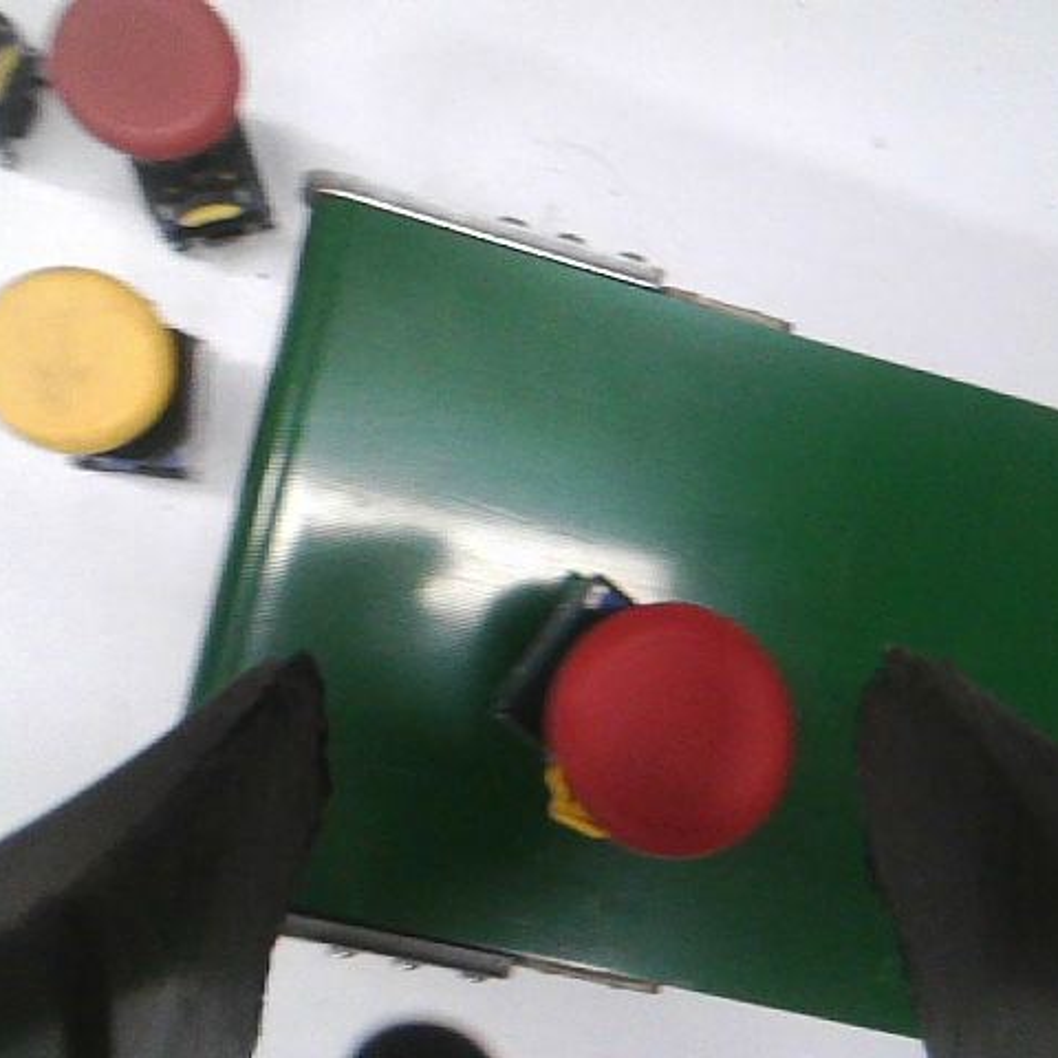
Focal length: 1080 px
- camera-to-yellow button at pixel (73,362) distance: 220 millimeters
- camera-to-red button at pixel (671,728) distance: 163 millimeters
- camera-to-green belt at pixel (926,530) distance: 254 millimeters
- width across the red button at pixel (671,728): 39 millimeters
